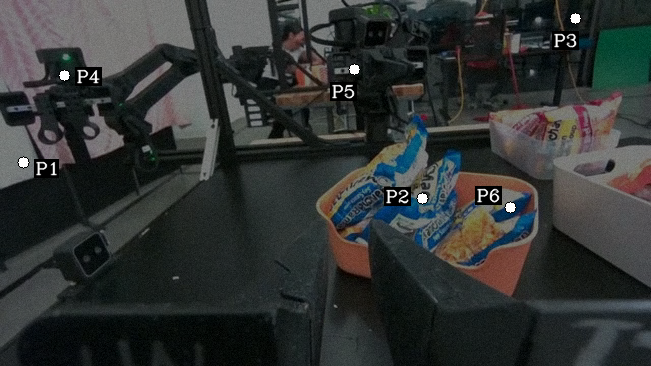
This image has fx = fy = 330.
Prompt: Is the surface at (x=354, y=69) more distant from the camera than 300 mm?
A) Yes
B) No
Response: A

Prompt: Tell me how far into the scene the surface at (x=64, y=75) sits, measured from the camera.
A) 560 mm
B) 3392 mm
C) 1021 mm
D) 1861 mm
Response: C

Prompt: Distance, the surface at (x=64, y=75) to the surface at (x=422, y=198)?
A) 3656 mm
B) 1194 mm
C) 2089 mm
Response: B

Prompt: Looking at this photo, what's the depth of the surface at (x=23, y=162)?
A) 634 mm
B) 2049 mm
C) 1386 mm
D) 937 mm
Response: B

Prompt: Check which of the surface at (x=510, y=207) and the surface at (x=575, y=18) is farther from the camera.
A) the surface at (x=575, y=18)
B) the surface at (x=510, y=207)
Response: A

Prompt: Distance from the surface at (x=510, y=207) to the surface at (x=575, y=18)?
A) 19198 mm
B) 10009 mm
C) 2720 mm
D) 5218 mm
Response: D

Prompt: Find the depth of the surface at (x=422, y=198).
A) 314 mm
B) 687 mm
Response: A

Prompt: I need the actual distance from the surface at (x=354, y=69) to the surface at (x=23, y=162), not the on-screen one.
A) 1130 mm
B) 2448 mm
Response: B

